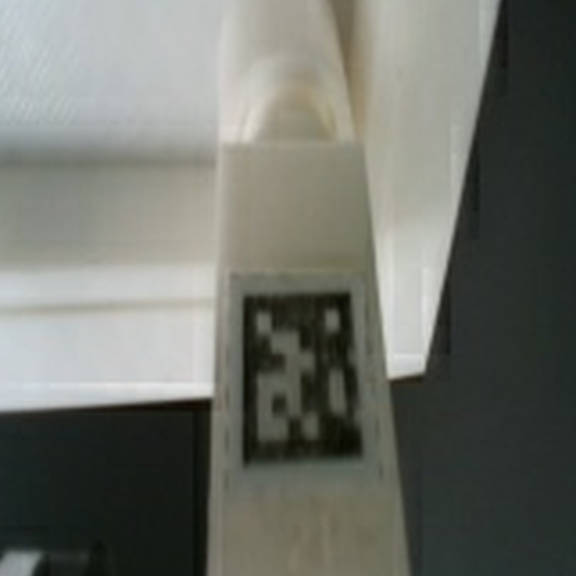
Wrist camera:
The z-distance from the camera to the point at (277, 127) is 4.9 inches.
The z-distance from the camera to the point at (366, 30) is 5.2 inches.
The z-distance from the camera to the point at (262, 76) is 4.9 inches.
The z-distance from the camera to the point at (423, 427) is 8.8 inches.
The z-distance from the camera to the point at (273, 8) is 5.2 inches.
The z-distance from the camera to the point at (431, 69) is 5.0 inches.
